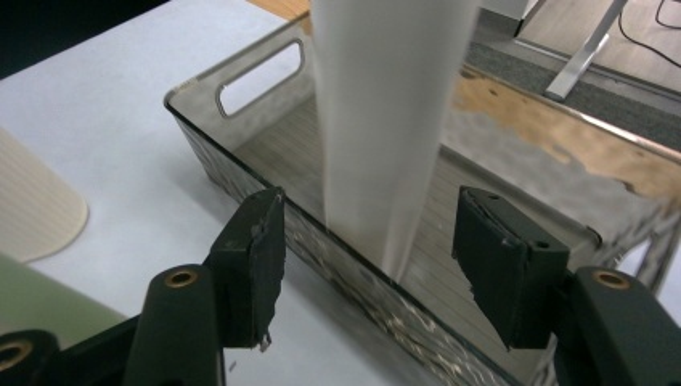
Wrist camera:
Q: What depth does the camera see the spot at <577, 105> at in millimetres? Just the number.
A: 1213
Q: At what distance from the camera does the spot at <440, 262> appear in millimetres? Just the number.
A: 232
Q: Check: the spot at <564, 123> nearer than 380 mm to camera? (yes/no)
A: Yes
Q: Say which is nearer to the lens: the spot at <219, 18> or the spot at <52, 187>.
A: spot at <52, 187>
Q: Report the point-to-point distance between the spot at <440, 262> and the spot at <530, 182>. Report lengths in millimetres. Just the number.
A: 91
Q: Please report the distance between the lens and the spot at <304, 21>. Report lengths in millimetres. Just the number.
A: 272
